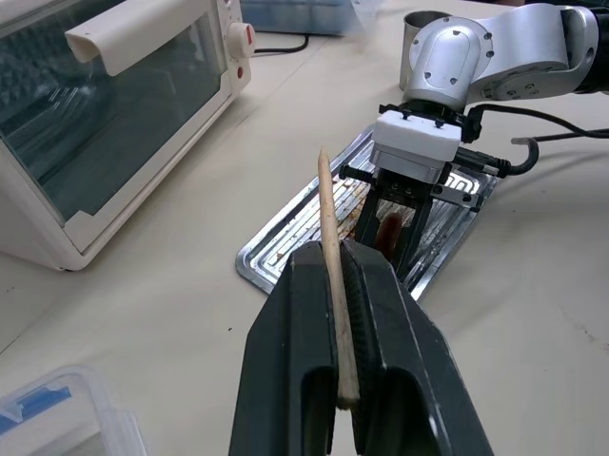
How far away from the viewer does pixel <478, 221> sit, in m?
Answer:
0.326 m
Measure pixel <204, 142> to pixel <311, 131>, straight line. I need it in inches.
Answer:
4.9 in
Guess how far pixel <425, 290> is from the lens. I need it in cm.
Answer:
28.1 cm
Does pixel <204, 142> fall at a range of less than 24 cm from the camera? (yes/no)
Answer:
No
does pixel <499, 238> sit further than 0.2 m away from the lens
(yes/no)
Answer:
Yes
